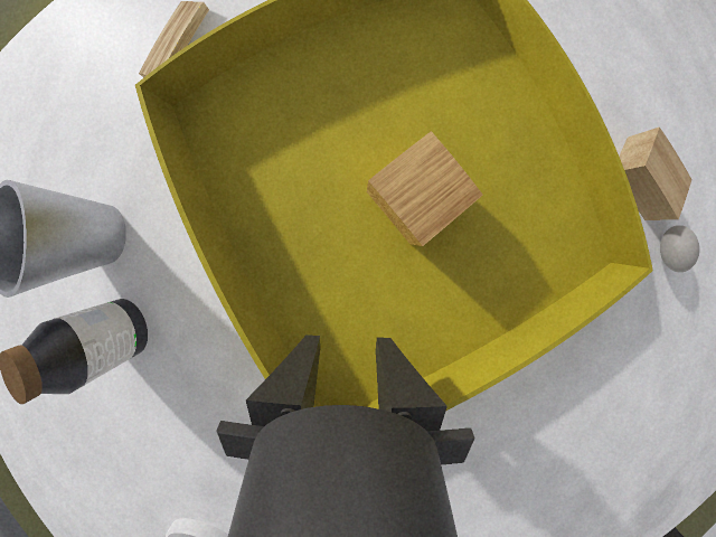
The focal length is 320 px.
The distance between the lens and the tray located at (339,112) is 18 centimetres.
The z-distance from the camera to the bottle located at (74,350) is 12 centimetres.
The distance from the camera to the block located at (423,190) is 15 centimetres.
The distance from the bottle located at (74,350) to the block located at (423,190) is 21 centimetres.
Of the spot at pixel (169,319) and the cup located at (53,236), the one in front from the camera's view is the cup located at (53,236).
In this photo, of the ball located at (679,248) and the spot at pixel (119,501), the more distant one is the spot at pixel (119,501).
